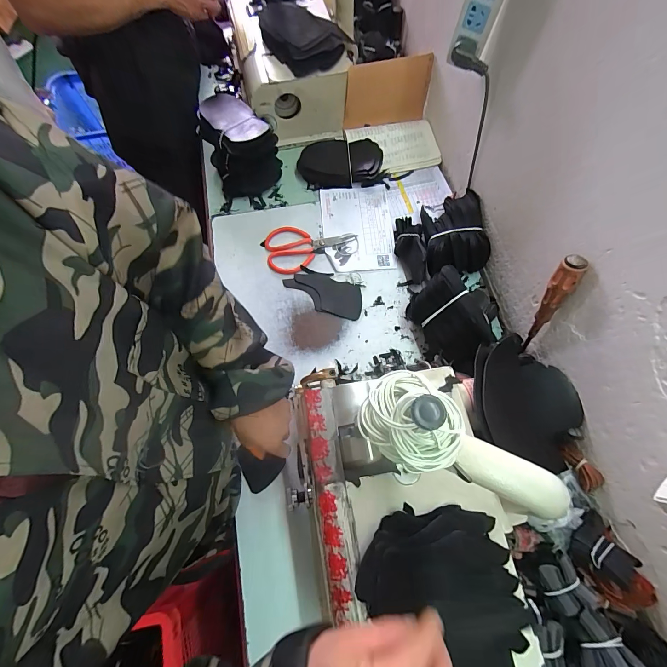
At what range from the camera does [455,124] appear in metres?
0.687

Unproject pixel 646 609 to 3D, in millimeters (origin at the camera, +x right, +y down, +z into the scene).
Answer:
(417, 368, 436)

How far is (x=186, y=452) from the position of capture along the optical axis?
33.6 centimetres

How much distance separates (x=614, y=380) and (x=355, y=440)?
1.124ft

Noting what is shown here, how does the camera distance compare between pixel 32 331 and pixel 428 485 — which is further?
pixel 428 485

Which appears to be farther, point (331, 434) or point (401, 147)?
point (401, 147)

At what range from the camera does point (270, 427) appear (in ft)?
1.497

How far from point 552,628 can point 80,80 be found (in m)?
1.335

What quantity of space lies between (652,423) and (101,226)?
59.6 cm

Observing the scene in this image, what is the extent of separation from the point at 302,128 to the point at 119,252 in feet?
2.075

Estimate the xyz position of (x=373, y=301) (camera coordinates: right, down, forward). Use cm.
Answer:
(7.9, -6.4, 64.3)

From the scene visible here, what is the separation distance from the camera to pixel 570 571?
44.5 centimetres

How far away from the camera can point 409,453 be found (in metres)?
0.231

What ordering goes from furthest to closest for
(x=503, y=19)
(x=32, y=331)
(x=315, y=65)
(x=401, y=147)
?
1. (x=401, y=147)
2. (x=315, y=65)
3. (x=503, y=19)
4. (x=32, y=331)

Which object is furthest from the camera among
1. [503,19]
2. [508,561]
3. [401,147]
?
[401,147]

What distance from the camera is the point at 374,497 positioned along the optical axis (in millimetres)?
399

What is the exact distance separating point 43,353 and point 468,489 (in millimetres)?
436

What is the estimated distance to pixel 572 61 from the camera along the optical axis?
16.93 inches

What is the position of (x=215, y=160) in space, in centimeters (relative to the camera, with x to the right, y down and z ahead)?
(-26.6, -39.1, 74.2)

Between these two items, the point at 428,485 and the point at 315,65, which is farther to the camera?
the point at 315,65

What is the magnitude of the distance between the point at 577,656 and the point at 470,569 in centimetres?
26.8

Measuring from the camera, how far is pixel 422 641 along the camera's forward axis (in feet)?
0.797

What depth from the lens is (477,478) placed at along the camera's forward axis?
11.98 inches
